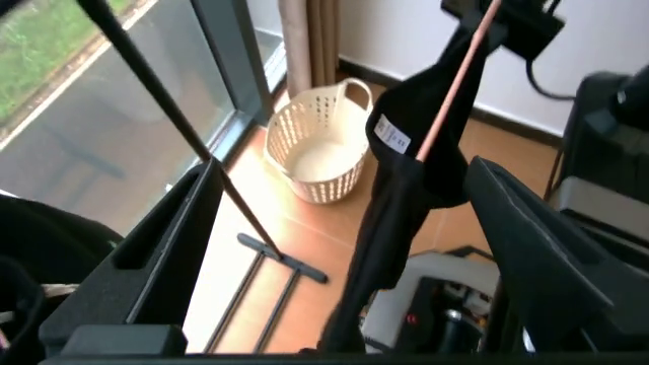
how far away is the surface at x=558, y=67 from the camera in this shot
1.15 m or so.
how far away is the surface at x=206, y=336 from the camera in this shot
1.22 m or so.
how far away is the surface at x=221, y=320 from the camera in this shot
1.23 m or so.
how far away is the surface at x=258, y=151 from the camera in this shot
1.57 m or so.
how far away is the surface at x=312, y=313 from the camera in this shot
1.24 m or so.
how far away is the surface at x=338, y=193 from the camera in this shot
1.33 m or so.
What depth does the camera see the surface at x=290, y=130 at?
The camera is 1.40 m from the surface at x=290, y=130.
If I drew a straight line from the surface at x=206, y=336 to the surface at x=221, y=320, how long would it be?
roughly 0.08 m
